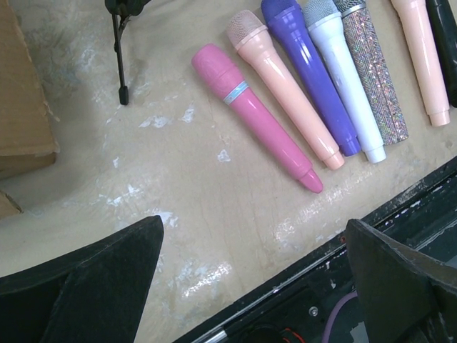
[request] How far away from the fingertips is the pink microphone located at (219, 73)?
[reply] 262 mm
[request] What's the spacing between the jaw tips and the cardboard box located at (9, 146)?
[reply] 237 mm
